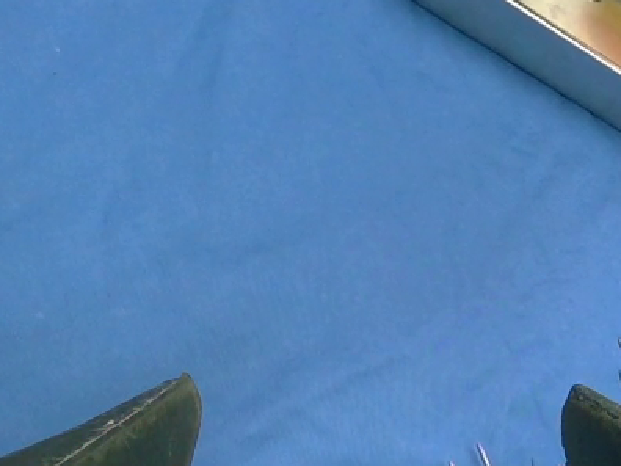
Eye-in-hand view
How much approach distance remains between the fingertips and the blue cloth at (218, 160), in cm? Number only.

17.7

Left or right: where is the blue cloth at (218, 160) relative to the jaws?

left

